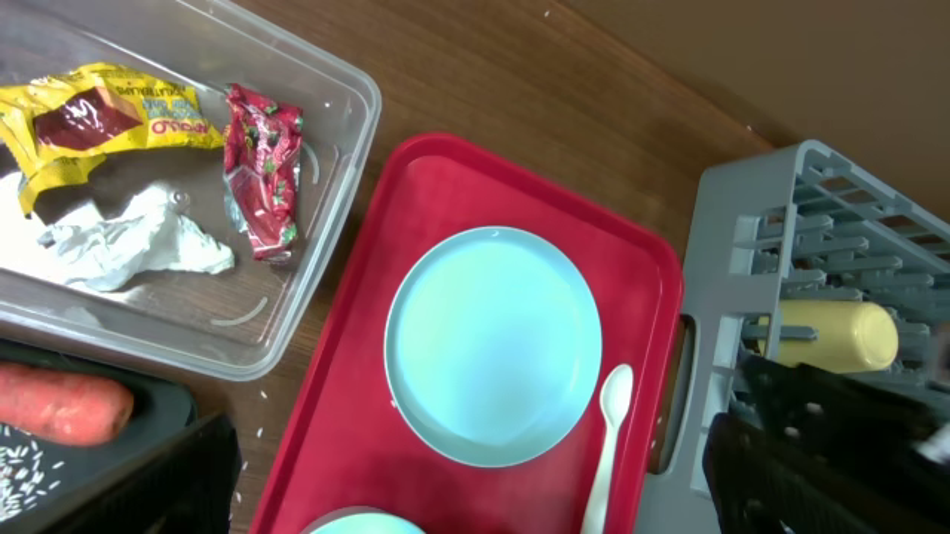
A curtain is lowered over the photo from its top edge. Which of the white tissue wad or the red wrapper gets covered first? -> the red wrapper
Cropping in from just one edge, from which edge, top or bottom, would the white tissue wad survive longer than the red wrapper? -> top
If the camera panned left, would the white tissue wad's distance from the centre of the view grow? -> no
